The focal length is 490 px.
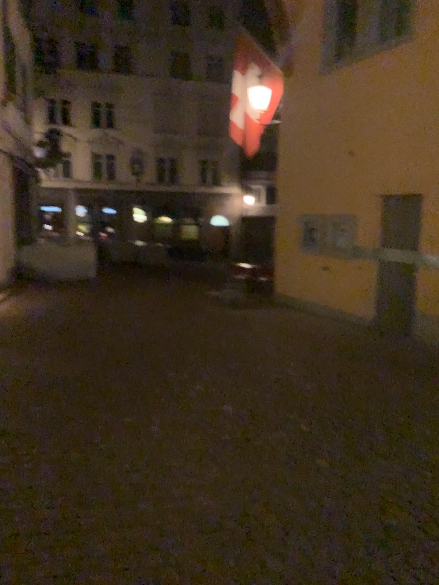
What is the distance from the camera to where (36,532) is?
2.50 meters

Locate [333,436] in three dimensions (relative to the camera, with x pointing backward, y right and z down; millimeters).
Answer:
(-3752, 879, 1148)

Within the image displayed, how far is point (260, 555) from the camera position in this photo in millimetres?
2383

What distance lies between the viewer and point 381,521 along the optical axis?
105 inches

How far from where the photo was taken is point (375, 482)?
309 cm

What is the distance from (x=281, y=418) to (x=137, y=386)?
1470 mm

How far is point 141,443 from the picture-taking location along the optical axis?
3.52m

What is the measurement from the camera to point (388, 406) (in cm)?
444

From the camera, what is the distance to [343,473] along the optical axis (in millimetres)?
3191

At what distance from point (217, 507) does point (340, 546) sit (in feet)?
2.27

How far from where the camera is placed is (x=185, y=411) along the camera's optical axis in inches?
163

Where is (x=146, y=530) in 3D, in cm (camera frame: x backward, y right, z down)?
(-255, -37, 126)

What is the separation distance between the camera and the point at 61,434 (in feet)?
11.9

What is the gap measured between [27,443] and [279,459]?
1763 mm

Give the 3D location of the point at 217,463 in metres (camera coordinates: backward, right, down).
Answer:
(-3.26, -0.01, 1.18)
